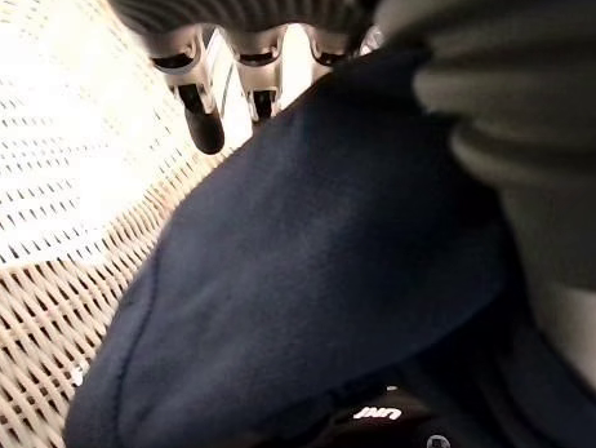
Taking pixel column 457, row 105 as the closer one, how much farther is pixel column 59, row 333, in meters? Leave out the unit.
0.122
